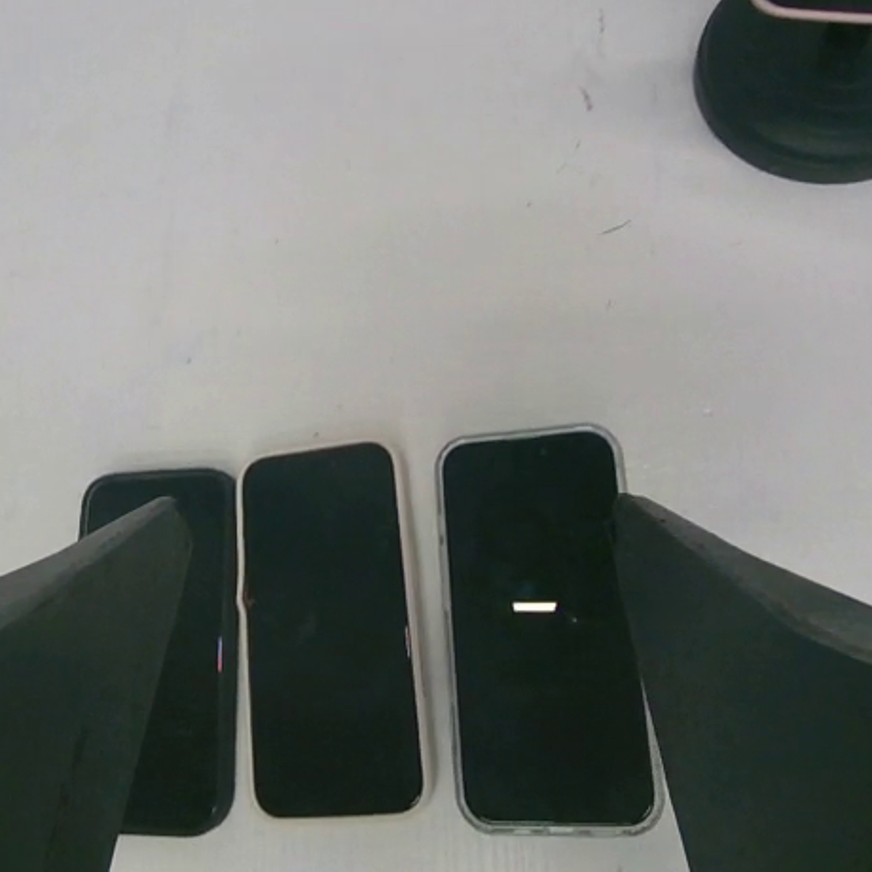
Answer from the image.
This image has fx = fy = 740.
* **sideways alignment to the black phone stand @ (823, 103):** 17.4 cm right
* **the black phone stand @ (823, 103) ahead of fingertips along the tool axis:** 21.5 cm
